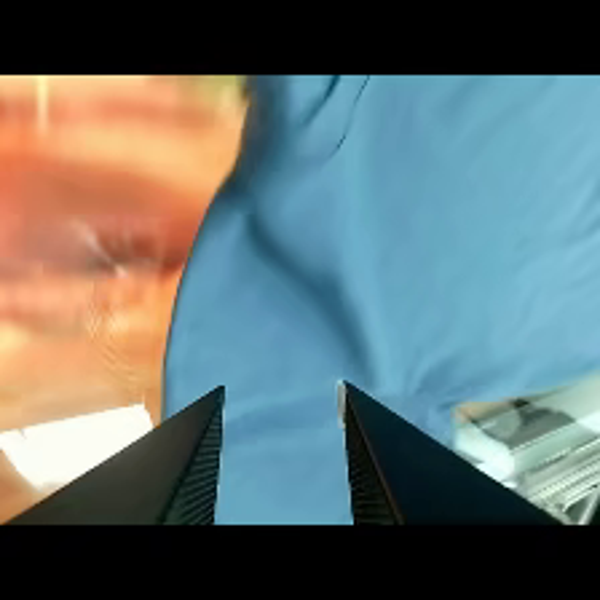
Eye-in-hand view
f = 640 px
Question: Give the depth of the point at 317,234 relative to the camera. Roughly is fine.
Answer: 32 cm.

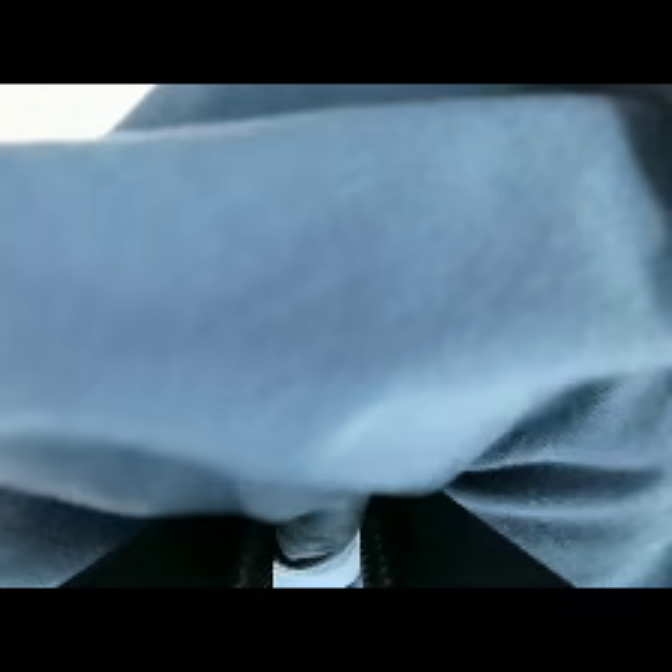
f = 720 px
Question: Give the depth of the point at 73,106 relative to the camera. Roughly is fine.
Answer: 17 cm.

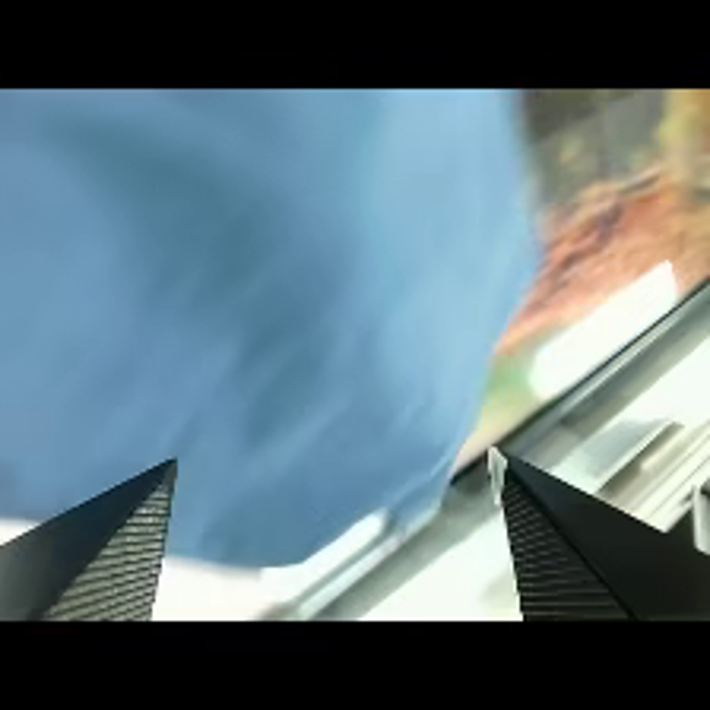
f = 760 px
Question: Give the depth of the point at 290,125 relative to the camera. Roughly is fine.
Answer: 31 cm.

